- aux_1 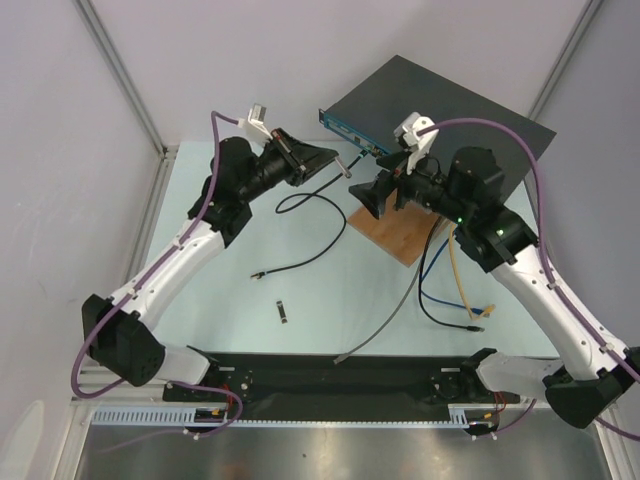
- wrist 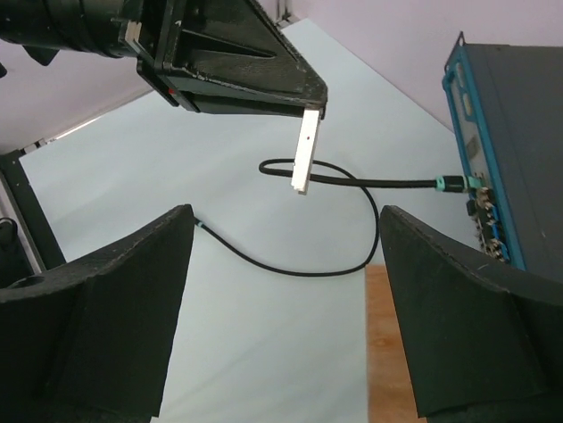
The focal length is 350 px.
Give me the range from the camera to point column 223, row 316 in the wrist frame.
53.3 cm
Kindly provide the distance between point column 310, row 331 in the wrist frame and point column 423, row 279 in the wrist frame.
44.1 cm
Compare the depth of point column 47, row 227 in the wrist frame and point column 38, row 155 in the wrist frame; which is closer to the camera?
Point column 47, row 227 in the wrist frame
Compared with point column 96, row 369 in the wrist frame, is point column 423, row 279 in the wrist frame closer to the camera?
No
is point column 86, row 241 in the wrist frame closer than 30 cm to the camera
No
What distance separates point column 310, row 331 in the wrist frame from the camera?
51.8 cm
